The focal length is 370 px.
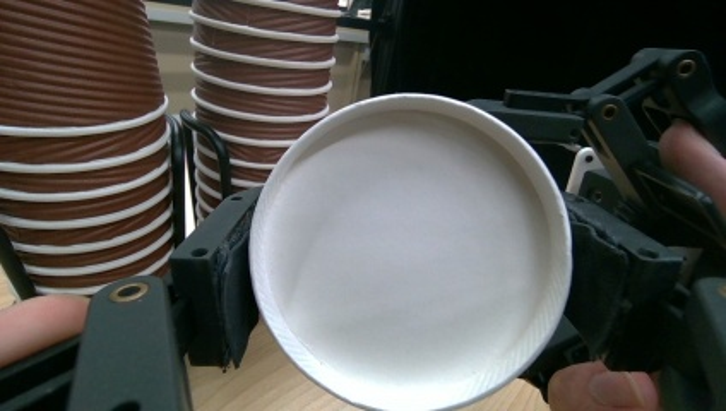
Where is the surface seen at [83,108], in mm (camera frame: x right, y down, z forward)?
(-116, -40, 152)

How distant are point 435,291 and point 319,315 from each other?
1.11 inches

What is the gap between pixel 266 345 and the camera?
0.25m

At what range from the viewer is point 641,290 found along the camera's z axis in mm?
73

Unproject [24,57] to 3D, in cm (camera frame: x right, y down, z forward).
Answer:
(-12.6, -5.5, 13.7)

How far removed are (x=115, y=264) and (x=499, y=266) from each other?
189 millimetres

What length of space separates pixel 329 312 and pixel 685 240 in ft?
0.41

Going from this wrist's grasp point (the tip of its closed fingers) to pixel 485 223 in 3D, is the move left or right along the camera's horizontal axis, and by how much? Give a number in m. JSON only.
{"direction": "right", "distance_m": 0.020}

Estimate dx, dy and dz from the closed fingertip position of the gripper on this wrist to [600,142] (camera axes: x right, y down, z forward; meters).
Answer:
(0.071, -0.029, 0.012)

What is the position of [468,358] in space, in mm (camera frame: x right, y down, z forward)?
(24, 35, 84)

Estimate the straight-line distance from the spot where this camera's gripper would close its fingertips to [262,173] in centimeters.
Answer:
14.1

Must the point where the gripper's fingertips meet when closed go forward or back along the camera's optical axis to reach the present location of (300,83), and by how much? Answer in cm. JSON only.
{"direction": "forward", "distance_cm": 10.0}

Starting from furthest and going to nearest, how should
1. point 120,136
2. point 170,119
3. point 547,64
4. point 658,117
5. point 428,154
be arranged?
point 547,64 → point 170,119 → point 120,136 → point 658,117 → point 428,154

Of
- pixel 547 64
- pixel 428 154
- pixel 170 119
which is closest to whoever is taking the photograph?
pixel 428 154

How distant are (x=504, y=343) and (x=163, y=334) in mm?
70

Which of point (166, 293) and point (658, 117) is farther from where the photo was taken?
point (658, 117)

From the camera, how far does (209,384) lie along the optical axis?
0.22m

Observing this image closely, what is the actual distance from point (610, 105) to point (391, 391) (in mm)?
107

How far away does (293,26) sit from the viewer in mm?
196

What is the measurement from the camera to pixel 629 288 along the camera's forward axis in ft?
0.24

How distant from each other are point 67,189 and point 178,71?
1499 millimetres

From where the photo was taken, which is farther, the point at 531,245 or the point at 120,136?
the point at 120,136

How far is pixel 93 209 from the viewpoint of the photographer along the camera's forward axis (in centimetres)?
17.0

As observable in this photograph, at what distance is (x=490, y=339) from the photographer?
0.09 meters

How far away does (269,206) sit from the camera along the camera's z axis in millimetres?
88

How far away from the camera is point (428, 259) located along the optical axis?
0.294ft

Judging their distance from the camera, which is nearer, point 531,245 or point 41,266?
point 531,245
